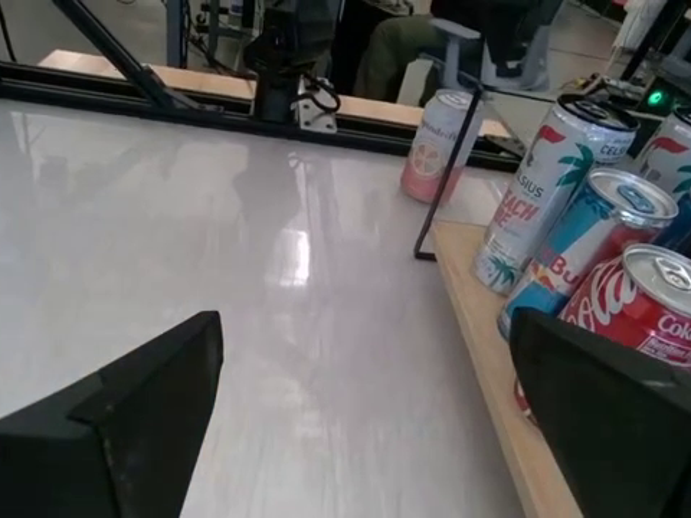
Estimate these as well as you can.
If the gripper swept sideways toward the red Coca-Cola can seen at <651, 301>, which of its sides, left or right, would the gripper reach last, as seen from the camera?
right
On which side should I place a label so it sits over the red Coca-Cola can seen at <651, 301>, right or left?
right
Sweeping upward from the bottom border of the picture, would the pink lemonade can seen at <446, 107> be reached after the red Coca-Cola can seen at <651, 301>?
yes
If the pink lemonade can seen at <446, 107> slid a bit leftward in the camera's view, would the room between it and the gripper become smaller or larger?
smaller
